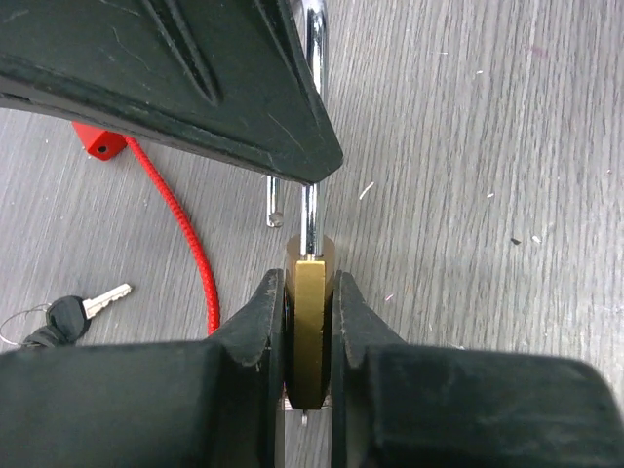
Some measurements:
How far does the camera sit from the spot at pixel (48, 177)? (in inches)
10.9 in
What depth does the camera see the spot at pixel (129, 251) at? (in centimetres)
22.6 cm
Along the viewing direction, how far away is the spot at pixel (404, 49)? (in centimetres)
18.2 cm
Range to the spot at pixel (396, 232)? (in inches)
6.4 in
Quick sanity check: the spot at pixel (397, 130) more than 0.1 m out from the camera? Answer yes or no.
yes
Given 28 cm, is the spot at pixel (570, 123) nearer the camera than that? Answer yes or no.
yes
